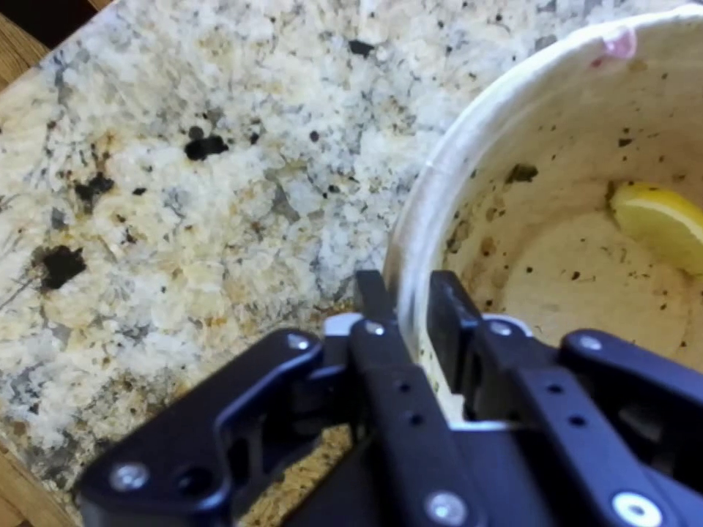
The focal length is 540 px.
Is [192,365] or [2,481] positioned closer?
[192,365]

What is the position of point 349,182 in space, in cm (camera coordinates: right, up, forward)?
(-0.1, 3.4, 22.9)

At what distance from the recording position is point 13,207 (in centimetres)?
21.4

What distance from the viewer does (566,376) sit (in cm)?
10.5

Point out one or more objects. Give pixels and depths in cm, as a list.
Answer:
- lemon wedge [675,233]: 21.6 cm

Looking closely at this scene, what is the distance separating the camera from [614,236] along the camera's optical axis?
0.228 metres

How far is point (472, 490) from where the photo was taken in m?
0.073

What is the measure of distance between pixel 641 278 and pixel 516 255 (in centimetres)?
5.2

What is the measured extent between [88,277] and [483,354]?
6.72 inches

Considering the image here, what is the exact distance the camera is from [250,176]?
22.4 cm

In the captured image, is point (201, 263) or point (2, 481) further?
point (2, 481)

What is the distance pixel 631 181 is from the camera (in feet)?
0.712

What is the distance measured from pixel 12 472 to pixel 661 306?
130.7 centimetres

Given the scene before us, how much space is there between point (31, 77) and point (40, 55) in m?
1.043

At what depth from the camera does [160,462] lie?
3.25 inches

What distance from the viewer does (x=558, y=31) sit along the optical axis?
23.4 cm

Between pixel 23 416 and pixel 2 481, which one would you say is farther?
pixel 2 481

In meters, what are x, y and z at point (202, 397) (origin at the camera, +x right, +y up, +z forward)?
(-0.028, -0.025, 0.099)
